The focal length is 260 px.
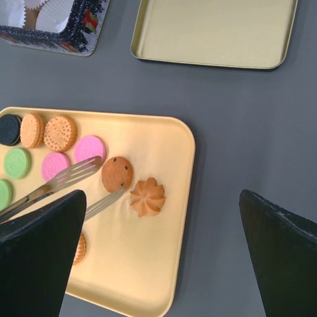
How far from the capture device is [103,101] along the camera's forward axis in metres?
0.337

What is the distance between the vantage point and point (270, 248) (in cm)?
10.4

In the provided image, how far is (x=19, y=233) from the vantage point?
0.085m

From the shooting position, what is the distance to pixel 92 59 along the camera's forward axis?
1.151ft

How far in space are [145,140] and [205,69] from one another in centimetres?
10.6

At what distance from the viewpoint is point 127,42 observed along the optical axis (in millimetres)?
334

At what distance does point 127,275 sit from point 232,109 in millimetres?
220

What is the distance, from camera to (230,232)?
26.2 centimetres

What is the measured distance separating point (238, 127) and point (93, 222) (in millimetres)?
204

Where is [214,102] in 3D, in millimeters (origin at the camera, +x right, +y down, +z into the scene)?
(62, -62, 284)

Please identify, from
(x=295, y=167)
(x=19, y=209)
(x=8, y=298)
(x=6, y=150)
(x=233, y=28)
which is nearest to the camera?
(x=8, y=298)

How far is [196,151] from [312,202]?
125mm

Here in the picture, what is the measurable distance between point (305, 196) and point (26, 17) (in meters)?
0.412

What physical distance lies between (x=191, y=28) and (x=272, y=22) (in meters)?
0.088

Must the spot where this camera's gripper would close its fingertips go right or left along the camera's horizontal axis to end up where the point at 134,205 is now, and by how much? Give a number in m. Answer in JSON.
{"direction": "left", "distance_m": 0.029}

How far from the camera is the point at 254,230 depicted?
12.2cm

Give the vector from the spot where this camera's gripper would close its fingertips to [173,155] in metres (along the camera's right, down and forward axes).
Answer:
(0.015, -0.025, 0.143)

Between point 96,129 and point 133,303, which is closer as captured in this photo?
point 133,303

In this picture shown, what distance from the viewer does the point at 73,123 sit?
1.107ft

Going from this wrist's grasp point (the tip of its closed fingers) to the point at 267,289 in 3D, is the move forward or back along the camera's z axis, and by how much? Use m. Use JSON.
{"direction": "back", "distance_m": 0.042}

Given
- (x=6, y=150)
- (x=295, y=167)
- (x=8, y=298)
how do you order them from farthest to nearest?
(x=6, y=150) → (x=295, y=167) → (x=8, y=298)

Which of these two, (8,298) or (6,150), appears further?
(6,150)

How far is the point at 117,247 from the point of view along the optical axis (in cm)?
30.4

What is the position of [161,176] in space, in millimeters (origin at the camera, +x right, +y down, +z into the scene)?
(4, 20, 294)

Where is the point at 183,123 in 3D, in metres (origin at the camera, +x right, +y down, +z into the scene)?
(0.027, -0.038, 0.281)

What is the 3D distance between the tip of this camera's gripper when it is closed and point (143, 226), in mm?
158
